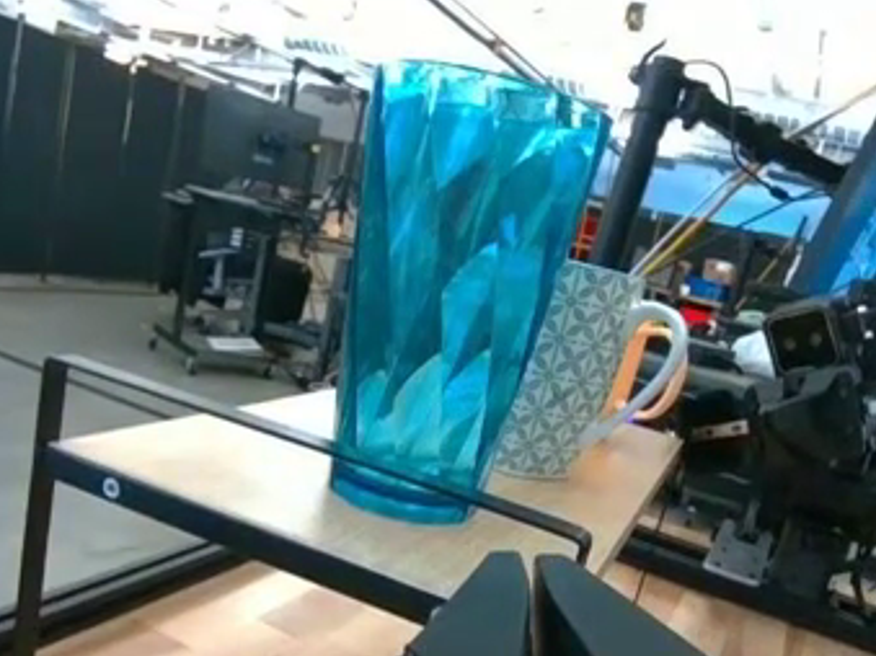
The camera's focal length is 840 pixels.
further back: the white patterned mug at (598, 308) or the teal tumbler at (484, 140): white patterned mug
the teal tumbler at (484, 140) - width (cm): 7.1
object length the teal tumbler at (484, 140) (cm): 13.7
